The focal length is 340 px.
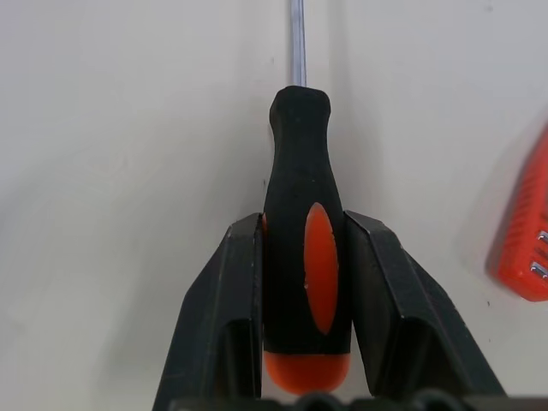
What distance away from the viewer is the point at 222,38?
0.431ft

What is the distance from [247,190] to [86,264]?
0.172ft

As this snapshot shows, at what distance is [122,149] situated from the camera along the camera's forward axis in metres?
0.111

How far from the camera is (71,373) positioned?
0.283 ft

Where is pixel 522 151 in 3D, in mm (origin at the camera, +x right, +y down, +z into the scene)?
(104, -24, 139)

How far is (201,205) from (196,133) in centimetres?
2.7

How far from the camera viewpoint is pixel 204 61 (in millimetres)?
126

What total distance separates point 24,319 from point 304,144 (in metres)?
0.089

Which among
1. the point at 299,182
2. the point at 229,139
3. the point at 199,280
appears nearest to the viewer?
the point at 199,280

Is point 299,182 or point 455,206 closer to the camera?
point 299,182

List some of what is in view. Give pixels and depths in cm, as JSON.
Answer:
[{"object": "screwdriver handle", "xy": [306, 232], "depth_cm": 8.3}]

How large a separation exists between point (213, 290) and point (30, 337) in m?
0.060

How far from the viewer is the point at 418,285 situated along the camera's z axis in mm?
63

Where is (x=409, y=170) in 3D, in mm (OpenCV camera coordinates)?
(50, -14, 124)

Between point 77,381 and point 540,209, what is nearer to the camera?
point 77,381

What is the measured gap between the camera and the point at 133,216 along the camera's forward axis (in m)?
0.104

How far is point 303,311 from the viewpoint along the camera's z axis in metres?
0.078

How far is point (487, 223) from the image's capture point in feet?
0.400
